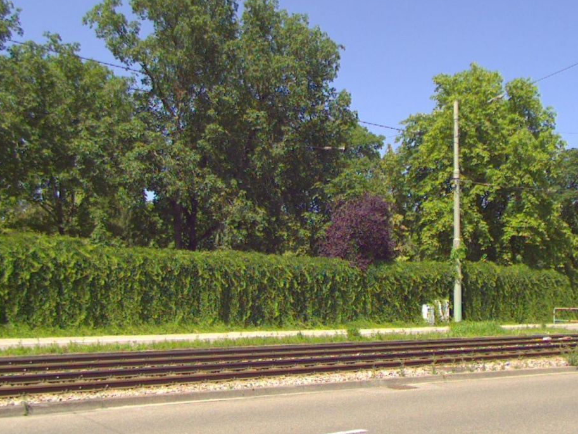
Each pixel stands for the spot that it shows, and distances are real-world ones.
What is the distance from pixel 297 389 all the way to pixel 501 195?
33.6 m

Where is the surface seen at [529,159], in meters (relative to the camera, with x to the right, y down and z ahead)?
(13.04, -2.89, 35.06)

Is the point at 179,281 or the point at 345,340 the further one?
the point at 179,281

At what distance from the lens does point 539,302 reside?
34.9 meters

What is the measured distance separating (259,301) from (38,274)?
856cm

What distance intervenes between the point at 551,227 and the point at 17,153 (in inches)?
1124

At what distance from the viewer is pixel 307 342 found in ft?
59.3

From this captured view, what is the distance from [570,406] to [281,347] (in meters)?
8.53

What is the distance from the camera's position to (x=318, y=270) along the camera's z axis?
2617 centimetres

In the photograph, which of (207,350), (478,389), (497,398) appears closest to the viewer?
(497,398)

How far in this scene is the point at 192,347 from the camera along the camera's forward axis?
52.4ft

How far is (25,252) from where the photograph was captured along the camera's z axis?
63.3 feet

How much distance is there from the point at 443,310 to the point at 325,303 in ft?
23.4

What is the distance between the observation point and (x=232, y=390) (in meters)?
9.34

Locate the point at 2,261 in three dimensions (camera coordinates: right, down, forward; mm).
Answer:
(-8905, 1331, 18936)

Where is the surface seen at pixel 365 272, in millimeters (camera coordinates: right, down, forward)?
(3344, 2343, 27597)

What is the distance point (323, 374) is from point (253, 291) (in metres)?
13.5

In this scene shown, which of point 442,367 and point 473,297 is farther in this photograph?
point 473,297

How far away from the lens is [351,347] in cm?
1697

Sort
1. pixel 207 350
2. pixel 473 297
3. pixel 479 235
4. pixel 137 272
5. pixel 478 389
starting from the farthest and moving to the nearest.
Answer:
pixel 479 235 → pixel 473 297 → pixel 137 272 → pixel 207 350 → pixel 478 389

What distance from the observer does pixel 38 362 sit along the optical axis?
40.3 feet

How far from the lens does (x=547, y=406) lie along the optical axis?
27.1ft

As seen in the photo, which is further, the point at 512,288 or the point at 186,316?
the point at 512,288
